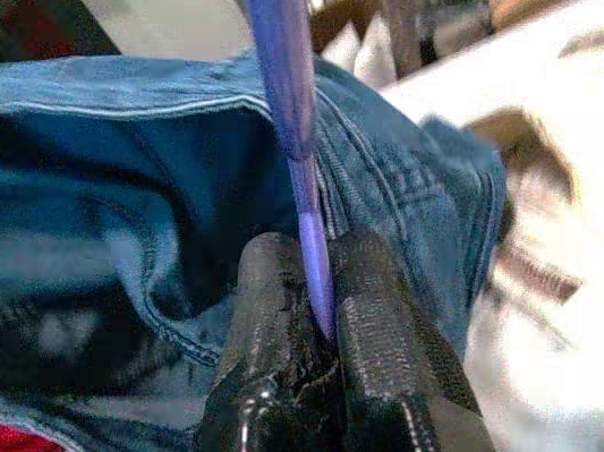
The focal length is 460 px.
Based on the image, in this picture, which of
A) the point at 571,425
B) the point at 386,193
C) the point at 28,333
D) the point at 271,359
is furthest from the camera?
the point at 28,333

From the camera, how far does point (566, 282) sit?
0.675ft

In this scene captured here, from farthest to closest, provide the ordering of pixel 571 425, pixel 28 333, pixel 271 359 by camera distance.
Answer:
pixel 28 333, pixel 571 425, pixel 271 359

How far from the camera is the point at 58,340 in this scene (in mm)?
220

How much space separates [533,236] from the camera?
232 millimetres

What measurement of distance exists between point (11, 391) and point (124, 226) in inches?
3.34

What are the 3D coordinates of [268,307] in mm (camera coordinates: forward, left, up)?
(67, 5, -12)

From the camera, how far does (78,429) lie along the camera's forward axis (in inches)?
7.22

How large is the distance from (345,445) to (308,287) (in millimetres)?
23

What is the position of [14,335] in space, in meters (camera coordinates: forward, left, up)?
(0.210, 0.135, -0.052)

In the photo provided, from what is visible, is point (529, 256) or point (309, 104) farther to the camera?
point (529, 256)

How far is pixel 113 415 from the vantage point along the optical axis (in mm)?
200

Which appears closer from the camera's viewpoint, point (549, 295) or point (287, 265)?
point (287, 265)

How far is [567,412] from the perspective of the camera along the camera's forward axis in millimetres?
169

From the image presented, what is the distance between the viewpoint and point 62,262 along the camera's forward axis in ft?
0.736

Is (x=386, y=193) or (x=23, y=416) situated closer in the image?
(x=386, y=193)

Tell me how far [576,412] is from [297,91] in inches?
6.65

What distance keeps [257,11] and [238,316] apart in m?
0.043

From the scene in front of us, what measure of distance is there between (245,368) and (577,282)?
19.3 cm

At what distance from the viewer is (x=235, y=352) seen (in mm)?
63

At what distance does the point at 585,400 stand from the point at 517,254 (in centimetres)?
7.8

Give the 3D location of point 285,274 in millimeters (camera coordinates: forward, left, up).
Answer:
(75, 3, -8)

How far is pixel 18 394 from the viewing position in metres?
0.191
